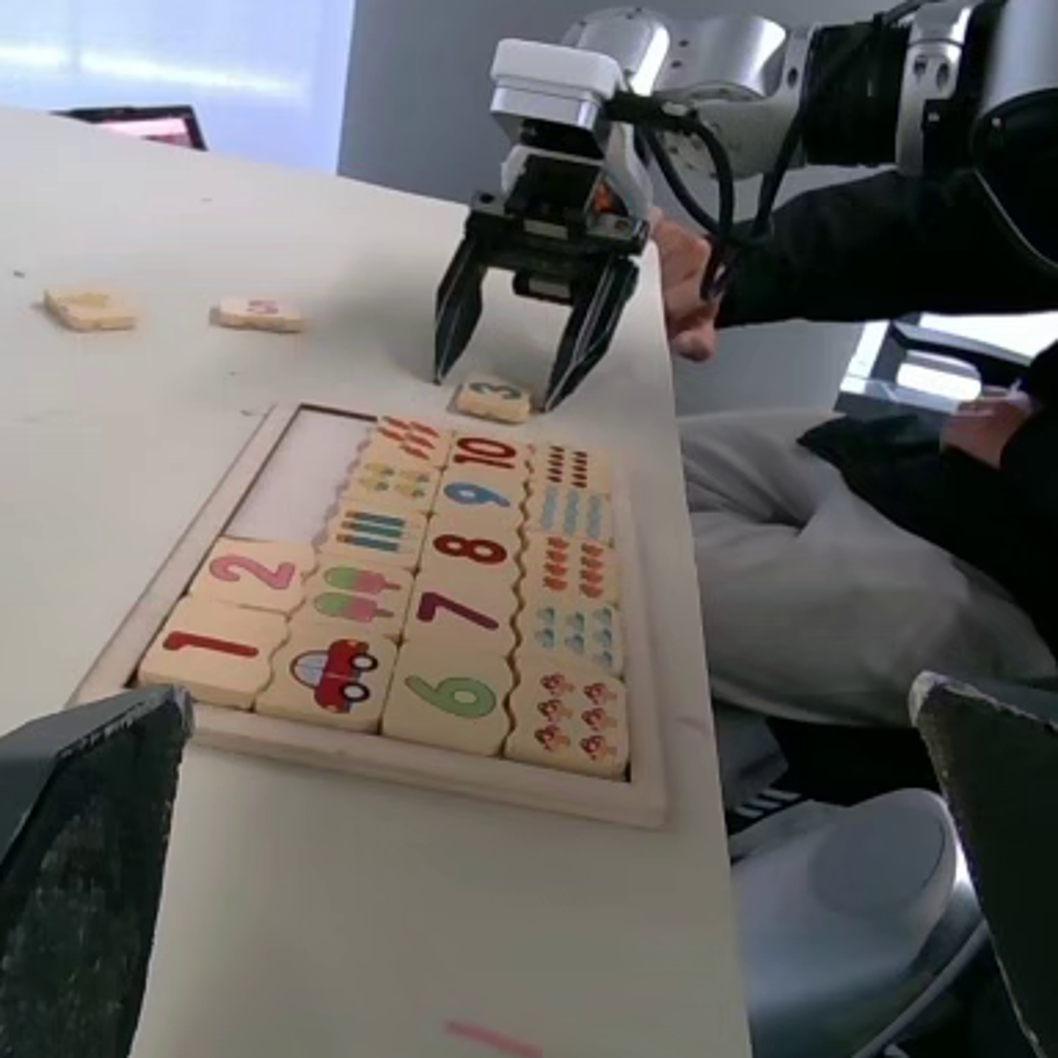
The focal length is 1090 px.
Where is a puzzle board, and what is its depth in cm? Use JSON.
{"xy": [403, 596], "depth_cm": 28.6}
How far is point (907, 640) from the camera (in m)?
0.882
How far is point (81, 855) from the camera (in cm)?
7.5
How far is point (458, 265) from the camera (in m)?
0.465
